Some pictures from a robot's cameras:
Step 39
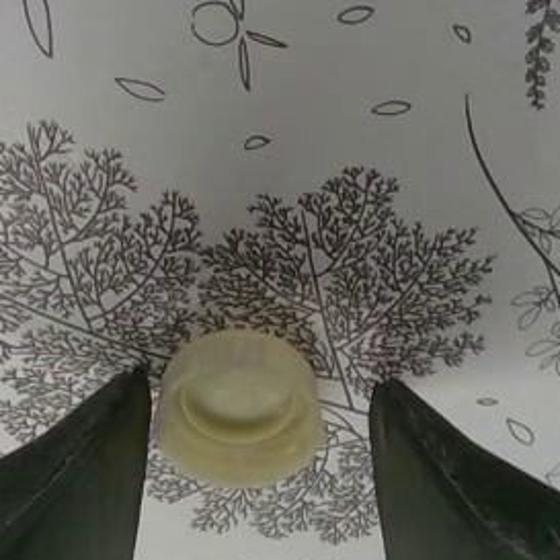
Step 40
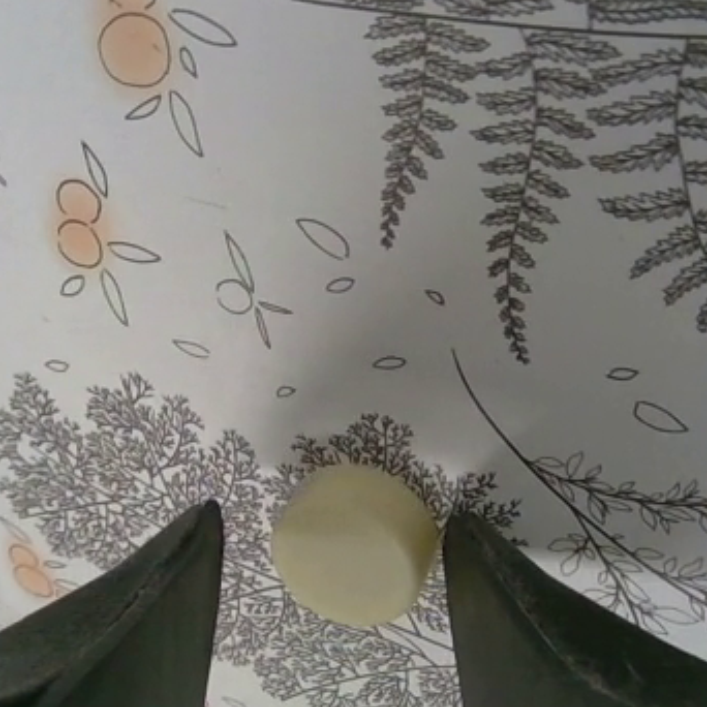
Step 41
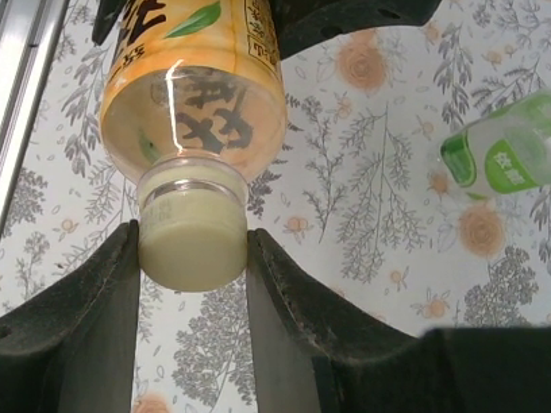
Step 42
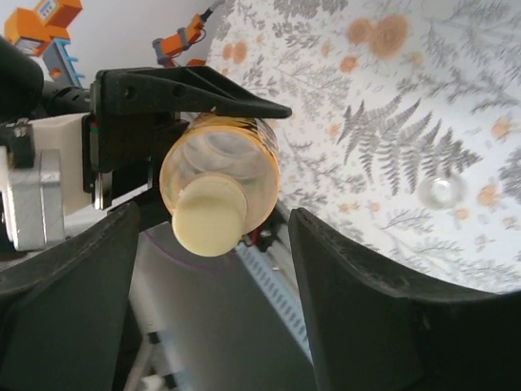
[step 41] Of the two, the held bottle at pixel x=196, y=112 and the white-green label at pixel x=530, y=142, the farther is the white-green label.
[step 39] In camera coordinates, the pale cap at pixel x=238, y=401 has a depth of 14.8 cm.
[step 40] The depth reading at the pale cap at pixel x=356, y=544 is 14.6 cm.
